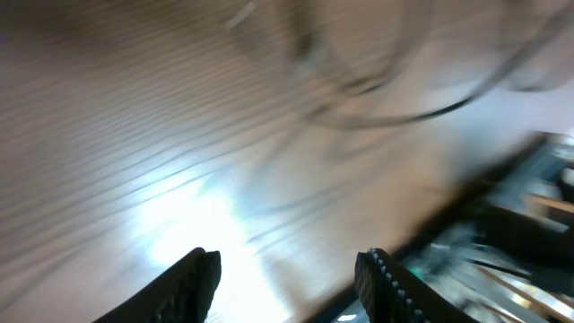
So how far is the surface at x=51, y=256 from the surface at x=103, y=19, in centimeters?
~15.6 cm
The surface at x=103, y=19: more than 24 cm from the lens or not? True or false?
False
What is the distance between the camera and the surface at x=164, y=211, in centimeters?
Looks like 21.8 cm.
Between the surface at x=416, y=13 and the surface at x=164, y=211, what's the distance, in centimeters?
28.9 cm or so.
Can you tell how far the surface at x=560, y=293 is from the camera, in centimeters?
28.9 cm or so.
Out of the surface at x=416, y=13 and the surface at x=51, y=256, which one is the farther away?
The more distant is the surface at x=416, y=13.
